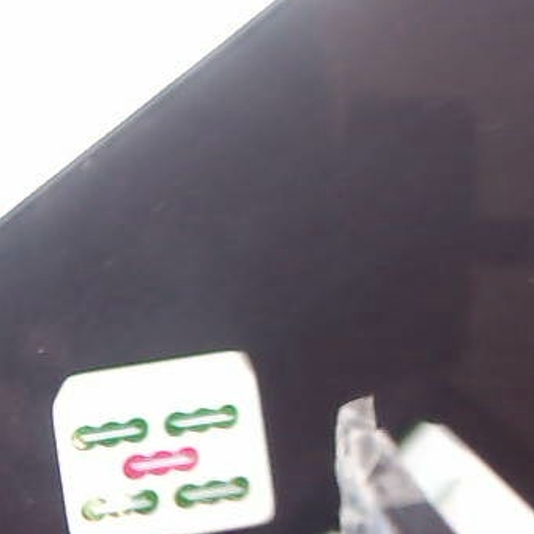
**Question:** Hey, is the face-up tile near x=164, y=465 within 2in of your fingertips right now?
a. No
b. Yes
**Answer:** a. No

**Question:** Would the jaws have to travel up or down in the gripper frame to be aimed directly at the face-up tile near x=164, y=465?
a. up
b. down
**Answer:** b. down

